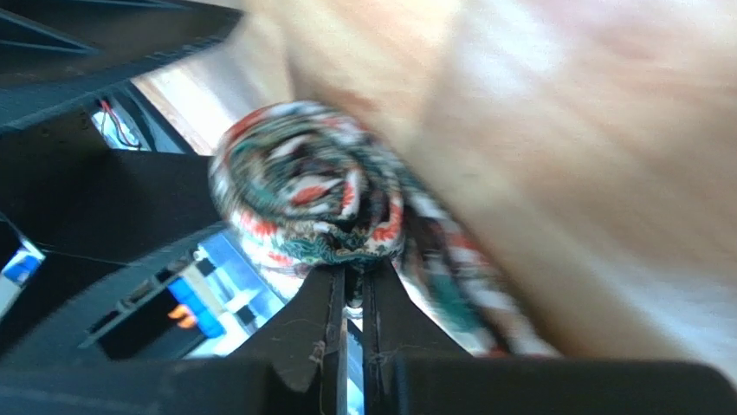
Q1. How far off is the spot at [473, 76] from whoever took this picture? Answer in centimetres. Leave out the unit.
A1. 9.1

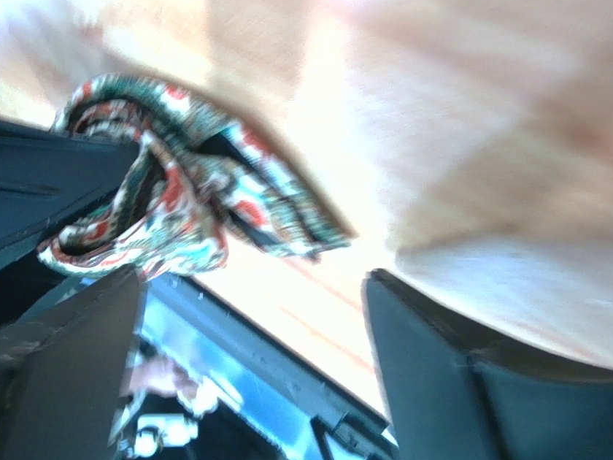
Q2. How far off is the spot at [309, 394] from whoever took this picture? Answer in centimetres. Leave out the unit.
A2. 36.5

